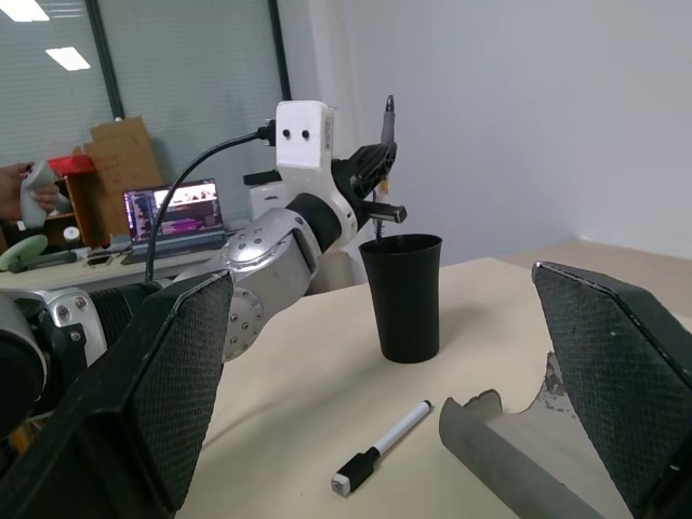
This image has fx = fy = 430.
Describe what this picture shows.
A robot arm holds a pen-like object above a black cup on a pale table, with a marker lying nearby and black gripper fingers at the edges of the view.
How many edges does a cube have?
A cube has twelve edges.
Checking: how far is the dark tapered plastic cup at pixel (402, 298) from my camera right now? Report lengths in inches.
Roughly 15.8 in from the viewpoint.
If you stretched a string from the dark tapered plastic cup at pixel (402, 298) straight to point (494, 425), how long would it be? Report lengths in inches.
approx 5.3 in
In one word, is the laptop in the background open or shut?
Open
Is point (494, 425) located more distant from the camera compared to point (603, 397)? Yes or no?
yes
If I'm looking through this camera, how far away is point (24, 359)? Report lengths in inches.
Its depth is about 8.0 in.
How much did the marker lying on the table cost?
Can't tell from the photo.
